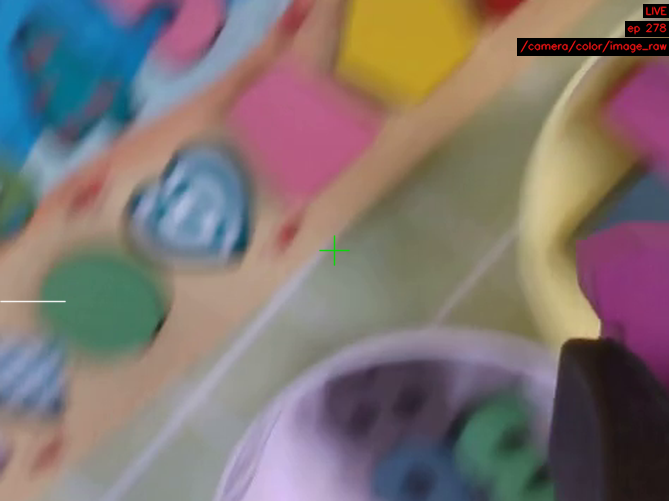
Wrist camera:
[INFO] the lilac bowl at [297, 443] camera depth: 0.25 m
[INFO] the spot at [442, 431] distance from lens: 0.24 m
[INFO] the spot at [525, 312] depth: 0.24 m
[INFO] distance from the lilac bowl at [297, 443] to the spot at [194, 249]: 0.06 m
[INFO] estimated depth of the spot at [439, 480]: 0.25 m
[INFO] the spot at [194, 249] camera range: 0.25 m
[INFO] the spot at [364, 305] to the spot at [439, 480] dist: 0.05 m
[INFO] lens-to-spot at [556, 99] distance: 0.23 m
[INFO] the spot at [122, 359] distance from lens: 0.26 m
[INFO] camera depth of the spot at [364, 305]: 0.25 m
